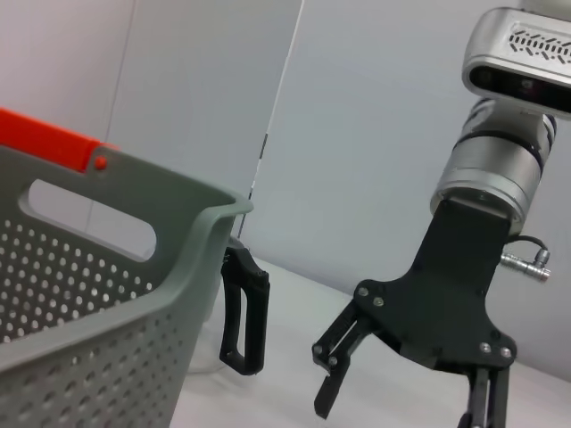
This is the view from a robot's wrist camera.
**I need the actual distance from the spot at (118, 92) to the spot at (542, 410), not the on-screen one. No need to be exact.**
about 60 centimeters

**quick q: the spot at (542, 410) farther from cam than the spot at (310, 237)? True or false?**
false

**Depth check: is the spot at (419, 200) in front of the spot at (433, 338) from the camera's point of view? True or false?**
false

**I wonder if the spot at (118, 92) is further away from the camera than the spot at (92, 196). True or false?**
true

